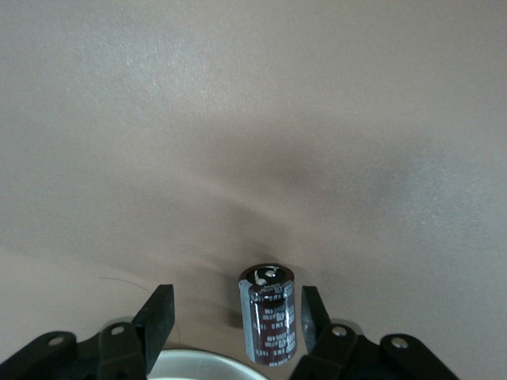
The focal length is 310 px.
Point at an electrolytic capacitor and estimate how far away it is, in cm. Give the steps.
Position in the image: (268, 317)
Edges: (243, 316), (295, 313)
Size in pixels = √((295 - 243)² + (316 - 313)²) = 52 px
Physical size ≈ 2.8 cm
Depth = focal length × physical size / size in pixels = 310 × 2.8 / 52 = 16.7 cm
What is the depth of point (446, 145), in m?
0.162
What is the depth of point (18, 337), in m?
0.193
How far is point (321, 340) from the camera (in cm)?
10.7
